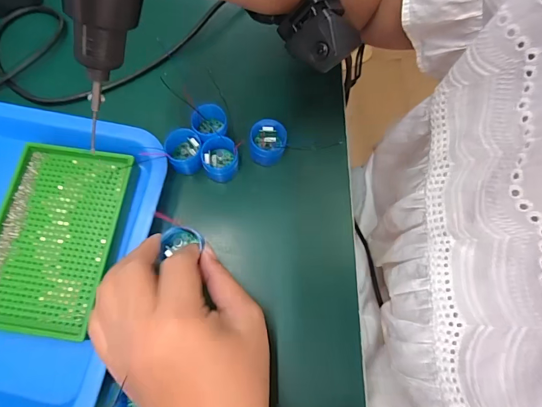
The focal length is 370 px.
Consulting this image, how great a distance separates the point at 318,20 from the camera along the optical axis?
216 millimetres

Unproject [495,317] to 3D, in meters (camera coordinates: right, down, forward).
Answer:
(0.121, 0.061, 0.217)

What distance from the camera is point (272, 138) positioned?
1.031 feet

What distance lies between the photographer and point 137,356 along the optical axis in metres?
0.19

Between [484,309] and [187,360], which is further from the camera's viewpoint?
[484,309]

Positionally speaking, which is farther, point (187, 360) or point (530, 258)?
point (530, 258)

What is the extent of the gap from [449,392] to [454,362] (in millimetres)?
17

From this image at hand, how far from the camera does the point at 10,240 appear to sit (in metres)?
0.27

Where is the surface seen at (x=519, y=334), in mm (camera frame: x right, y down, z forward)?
(125, 65, 205)

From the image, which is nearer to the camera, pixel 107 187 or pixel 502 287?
pixel 502 287

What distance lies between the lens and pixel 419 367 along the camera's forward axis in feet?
0.81

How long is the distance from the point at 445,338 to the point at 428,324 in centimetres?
1.3

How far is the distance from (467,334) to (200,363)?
5.89 inches

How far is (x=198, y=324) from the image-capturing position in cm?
18.8

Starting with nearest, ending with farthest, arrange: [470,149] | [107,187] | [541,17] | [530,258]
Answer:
[541,17], [530,258], [470,149], [107,187]

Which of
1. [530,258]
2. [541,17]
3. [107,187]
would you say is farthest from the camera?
[107,187]

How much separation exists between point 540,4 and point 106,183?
296mm

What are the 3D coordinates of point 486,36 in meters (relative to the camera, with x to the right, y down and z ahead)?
(0.117, -0.092, 0.205)

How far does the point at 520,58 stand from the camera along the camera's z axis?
7.97 inches

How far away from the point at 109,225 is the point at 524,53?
11.30 inches

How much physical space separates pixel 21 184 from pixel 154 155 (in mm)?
110

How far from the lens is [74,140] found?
0.961ft

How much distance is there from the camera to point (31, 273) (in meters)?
0.27
